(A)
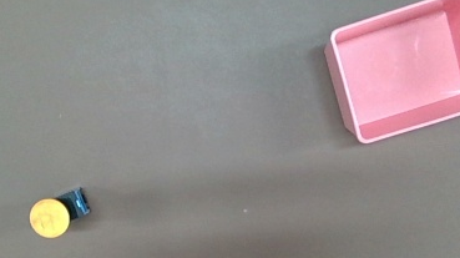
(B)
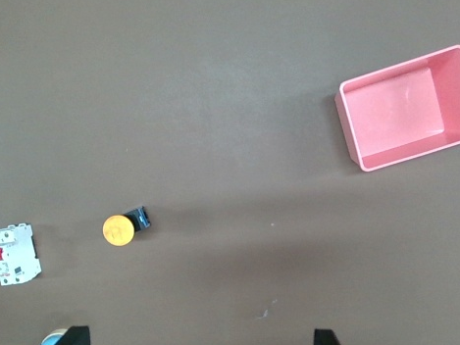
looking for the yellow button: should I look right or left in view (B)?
left

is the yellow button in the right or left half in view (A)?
left

